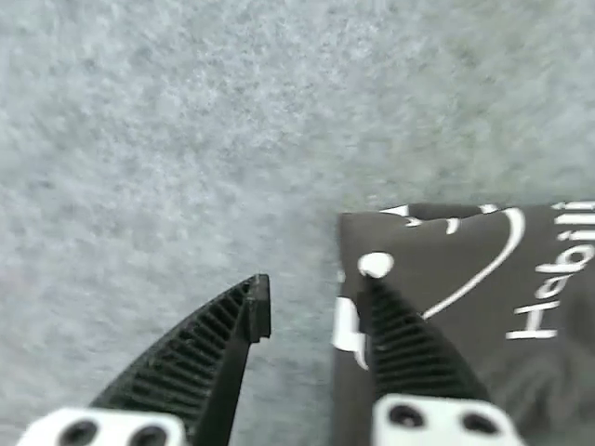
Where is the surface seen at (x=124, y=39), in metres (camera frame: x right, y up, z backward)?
(-0.063, 0.068, -0.154)

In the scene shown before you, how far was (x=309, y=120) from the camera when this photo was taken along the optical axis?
0.170 m

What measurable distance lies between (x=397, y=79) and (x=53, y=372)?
178 mm

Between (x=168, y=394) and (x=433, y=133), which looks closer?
(x=168, y=394)

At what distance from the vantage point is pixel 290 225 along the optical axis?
6.79 inches

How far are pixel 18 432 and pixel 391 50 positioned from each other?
210mm

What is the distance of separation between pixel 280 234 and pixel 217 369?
0.280 ft

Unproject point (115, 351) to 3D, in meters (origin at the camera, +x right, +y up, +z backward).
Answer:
(-0.071, -0.050, -0.165)

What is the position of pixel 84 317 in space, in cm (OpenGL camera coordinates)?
(-8.1, -3.5, -16.1)

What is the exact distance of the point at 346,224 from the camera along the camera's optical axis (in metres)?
0.177

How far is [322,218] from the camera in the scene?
0.175 m

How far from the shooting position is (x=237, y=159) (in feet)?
0.545

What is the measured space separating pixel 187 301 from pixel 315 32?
0.119 meters

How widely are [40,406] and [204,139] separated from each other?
0.394 feet

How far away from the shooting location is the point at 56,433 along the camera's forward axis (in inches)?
2.72

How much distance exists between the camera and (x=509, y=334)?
7.69 inches

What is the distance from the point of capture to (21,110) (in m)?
0.148

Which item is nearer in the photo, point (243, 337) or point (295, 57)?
point (243, 337)

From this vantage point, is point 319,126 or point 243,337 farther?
point 319,126

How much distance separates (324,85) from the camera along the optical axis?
0.556ft

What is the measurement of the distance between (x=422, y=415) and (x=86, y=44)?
0.158 metres
